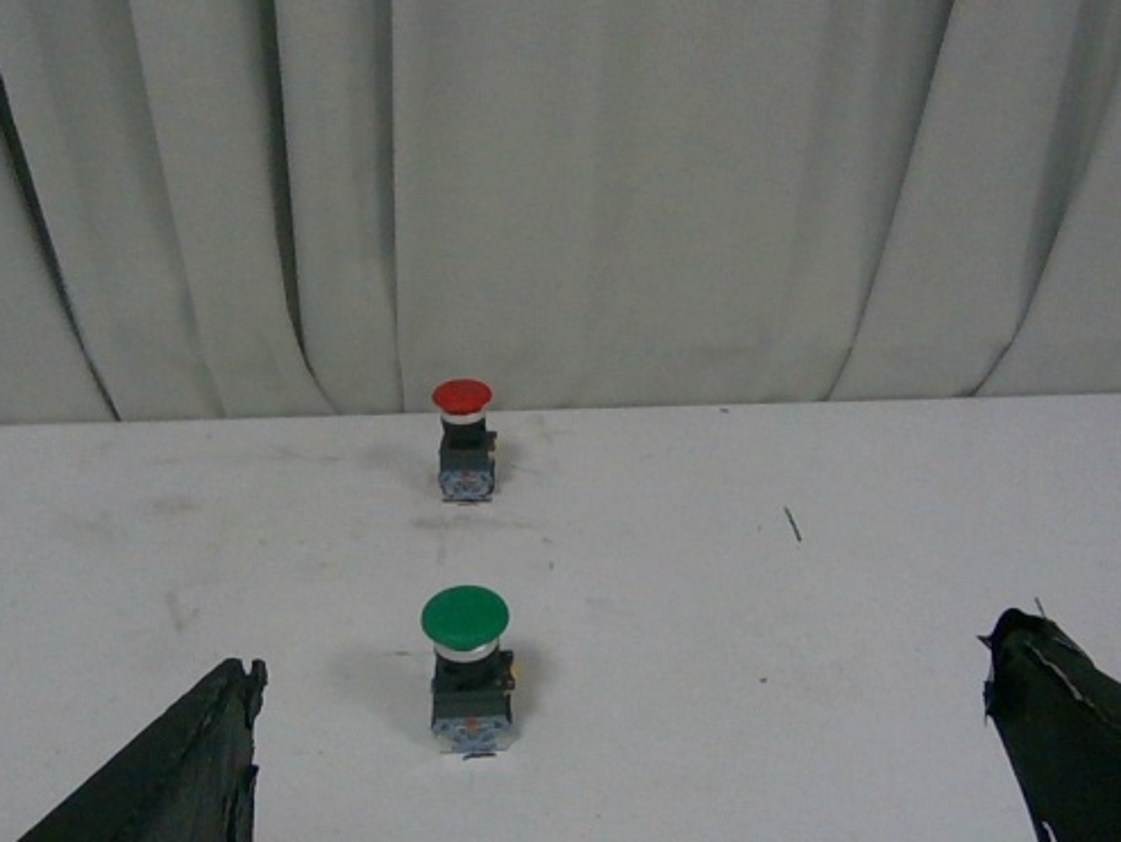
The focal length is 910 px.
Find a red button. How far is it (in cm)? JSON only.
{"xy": [459, 398], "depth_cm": 57.8}
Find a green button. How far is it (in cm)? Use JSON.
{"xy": [464, 618], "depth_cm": 39.7}
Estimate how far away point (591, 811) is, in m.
0.400
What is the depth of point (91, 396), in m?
0.706
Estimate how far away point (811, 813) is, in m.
0.395
